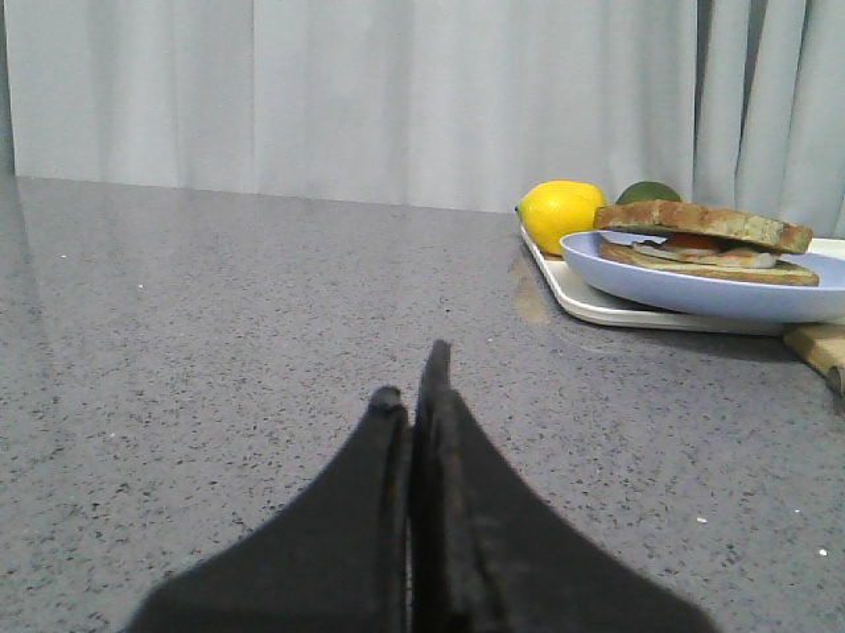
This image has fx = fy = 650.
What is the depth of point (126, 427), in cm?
29.7
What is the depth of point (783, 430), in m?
0.333
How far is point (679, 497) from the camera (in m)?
0.273
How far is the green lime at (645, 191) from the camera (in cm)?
63.7
